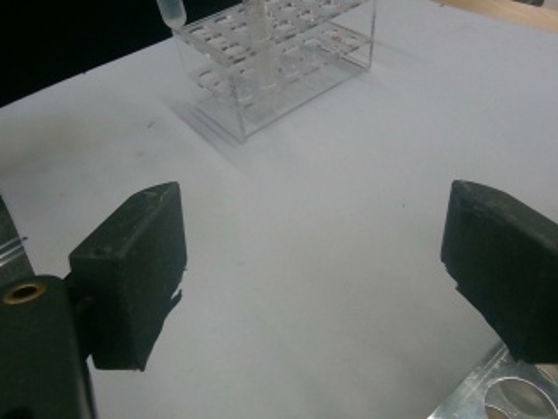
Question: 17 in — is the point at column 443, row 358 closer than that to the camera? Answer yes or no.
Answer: Yes

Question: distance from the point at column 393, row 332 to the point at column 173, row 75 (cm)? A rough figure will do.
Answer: About 34 cm

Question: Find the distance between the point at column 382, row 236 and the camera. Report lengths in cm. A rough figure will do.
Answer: About 24 cm

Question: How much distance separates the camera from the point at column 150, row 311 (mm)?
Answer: About 81 mm

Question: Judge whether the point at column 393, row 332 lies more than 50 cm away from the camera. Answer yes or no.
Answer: No

